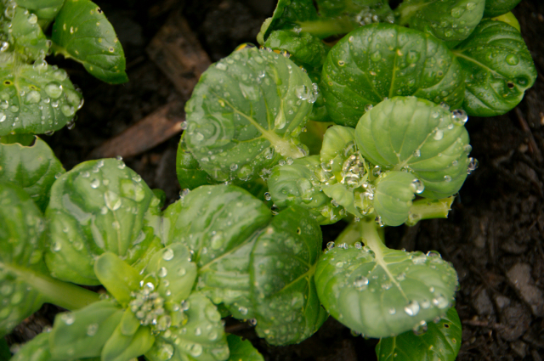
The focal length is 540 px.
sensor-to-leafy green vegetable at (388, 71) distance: 26cm
